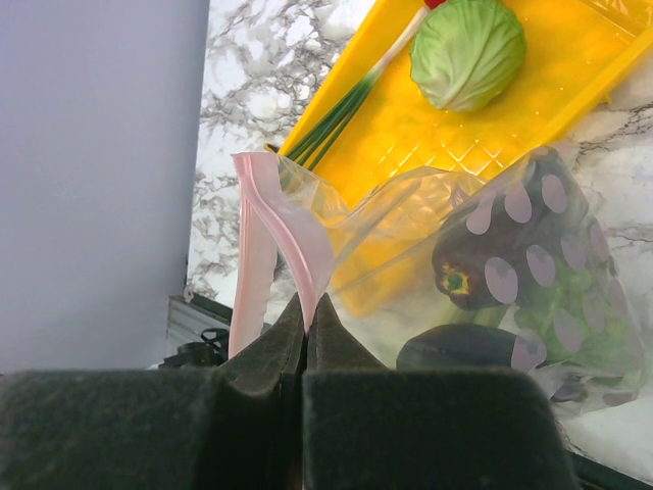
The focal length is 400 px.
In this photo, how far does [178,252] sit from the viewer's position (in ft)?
2.789

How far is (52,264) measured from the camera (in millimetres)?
680

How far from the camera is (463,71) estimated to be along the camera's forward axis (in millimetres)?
348

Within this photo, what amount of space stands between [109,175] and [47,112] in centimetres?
13.3

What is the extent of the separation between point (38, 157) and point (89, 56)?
0.194 metres

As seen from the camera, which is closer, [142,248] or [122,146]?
[122,146]

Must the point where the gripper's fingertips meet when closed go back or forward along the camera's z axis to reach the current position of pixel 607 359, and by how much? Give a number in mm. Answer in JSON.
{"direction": "forward", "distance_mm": 142}

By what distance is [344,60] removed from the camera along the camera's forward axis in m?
0.456

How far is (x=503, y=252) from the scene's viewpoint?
225mm

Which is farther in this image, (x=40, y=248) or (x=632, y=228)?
(x=40, y=248)

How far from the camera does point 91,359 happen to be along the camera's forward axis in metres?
0.751

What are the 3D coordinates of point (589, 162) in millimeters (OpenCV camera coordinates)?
(230, -75, 351)

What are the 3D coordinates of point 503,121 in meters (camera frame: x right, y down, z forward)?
(0.174, -0.125, 0.398)

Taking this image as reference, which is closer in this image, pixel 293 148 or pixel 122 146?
pixel 293 148

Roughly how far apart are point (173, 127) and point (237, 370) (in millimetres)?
827

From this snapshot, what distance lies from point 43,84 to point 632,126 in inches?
31.14

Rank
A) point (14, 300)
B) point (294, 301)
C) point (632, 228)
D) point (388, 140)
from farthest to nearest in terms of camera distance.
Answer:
point (14, 300)
point (388, 140)
point (632, 228)
point (294, 301)

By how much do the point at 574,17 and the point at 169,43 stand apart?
0.704m

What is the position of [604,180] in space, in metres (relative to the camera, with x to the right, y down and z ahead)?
(0.239, -0.058, 0.343)

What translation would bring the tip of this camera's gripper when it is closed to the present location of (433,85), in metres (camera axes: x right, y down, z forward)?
(0.102, -0.170, 0.220)

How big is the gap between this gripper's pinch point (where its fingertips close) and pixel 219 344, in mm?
608

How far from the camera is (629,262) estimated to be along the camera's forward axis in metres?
0.332

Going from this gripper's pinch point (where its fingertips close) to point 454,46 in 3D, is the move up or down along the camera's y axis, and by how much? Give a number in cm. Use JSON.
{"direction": "up", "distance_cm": 19.2}

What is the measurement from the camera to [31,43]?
61.8cm

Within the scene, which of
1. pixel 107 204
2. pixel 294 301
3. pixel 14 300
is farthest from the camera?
pixel 107 204

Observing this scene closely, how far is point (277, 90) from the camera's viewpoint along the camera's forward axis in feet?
2.068

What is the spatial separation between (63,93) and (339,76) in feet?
1.625
